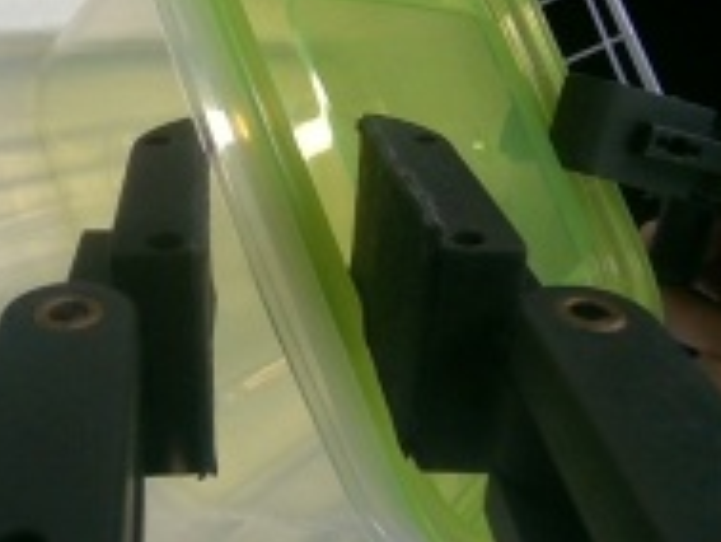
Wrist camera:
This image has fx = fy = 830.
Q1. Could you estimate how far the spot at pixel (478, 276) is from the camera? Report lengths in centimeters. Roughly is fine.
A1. 8cm

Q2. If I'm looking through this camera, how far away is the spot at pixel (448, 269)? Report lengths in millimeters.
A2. 82mm

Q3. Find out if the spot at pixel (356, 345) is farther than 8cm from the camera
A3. yep

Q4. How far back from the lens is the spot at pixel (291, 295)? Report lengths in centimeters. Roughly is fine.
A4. 10cm

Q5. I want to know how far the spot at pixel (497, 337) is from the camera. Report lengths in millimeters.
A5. 84mm

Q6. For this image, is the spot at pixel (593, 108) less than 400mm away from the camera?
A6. yep

